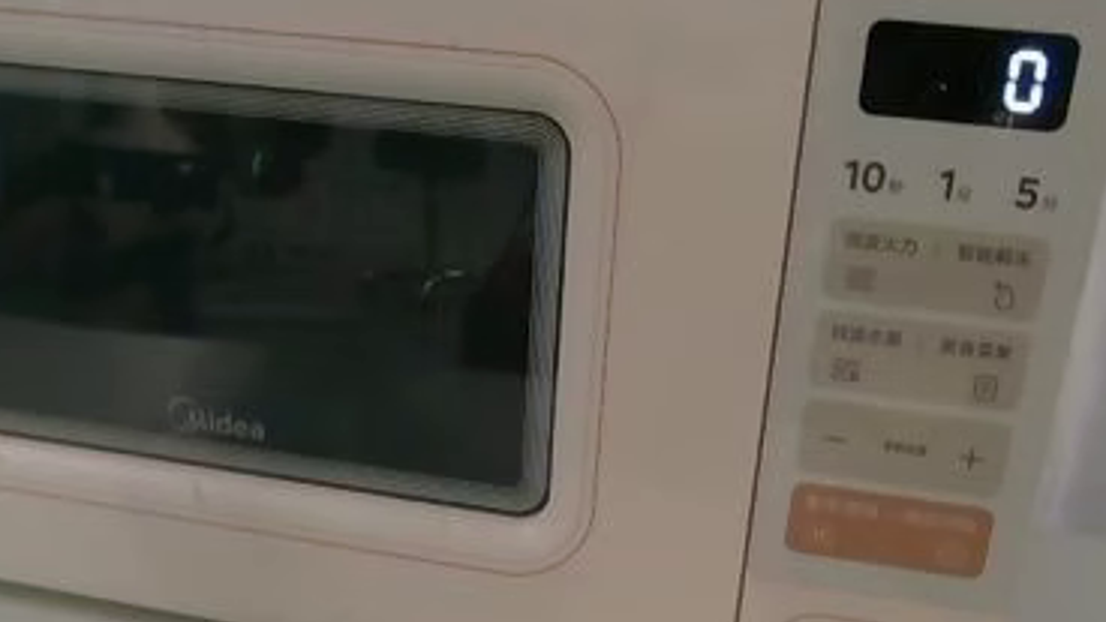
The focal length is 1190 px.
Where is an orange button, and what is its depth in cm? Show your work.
Location: (861, 527)
Edges: (788, 516), (988, 545)
Size in pixels = √((988 - 788)² + (545 - 516)²) = 202 px
Actual size ≈ 5.8 cm
Distance from the camera = focal length × actual size / size in pixels = 1190 × 5.8 / 202 = 34.2 cm
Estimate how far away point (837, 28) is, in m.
0.302
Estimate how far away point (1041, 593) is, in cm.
50.8
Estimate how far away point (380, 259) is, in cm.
35.7
